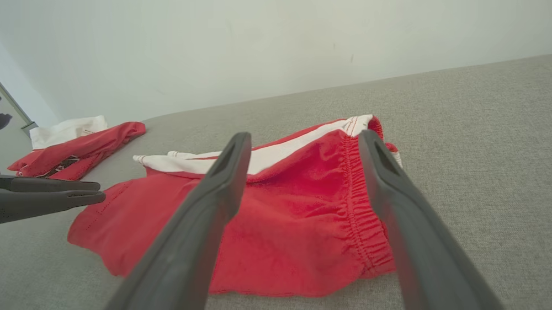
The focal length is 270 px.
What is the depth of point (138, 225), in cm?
24.9
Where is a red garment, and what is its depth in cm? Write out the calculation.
Location: (62, 161)
Endpoints: (74, 139), (84, 174)
Size in pixels = sqrt((84 - 74)^2 + (174 - 139)^2) = 36 px
Physical size ≈ 6.1 cm
Depth = focal length * physical size / size in pixels = 270 * 6.1 / 36 = 45.8 cm
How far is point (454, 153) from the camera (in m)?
0.246
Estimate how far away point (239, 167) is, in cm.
9.2
